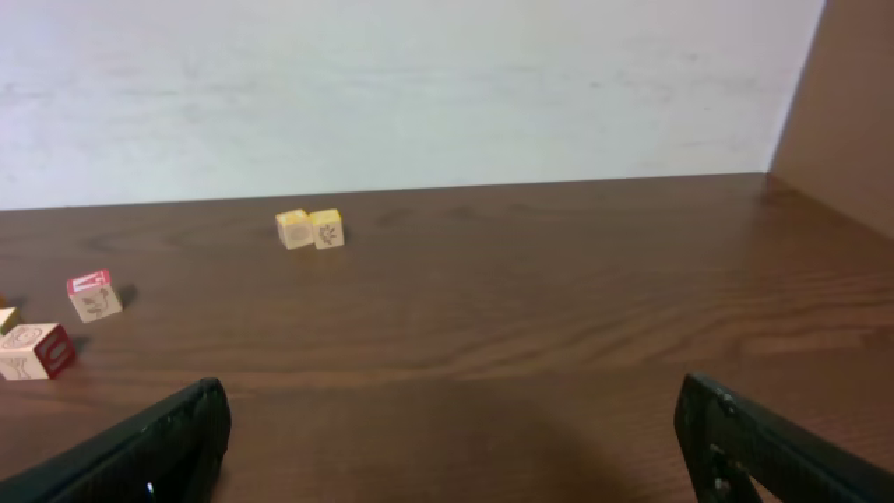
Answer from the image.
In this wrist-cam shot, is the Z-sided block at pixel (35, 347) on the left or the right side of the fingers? left
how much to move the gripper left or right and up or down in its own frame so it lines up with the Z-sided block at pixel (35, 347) 28.8cm left, 12.2cm down
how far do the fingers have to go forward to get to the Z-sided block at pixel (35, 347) 18.5cm
